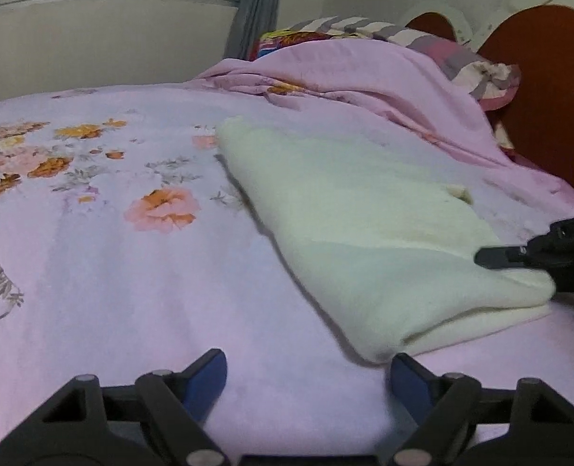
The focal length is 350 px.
- the soft cream folded garment @ x=366, y=237 depth estimate: 8.1 inches
- the pink flowery bed sheet @ x=82, y=262 observed depth: 6.5 inches
- larger camera distance point x=286, y=6 or point x=536, y=97: point x=286, y=6
- nearest pick (point x=389, y=29, point x=238, y=345): point x=238, y=345
- point x=529, y=351 depth estimate: 6.2 inches
- farther from camera (point x=194, y=174 vs point x=121, y=274): point x=194, y=174
- estimated 3D distance, the pink flowery bed sheet @ x=82, y=262 to point x=194, y=174: 5.7 inches
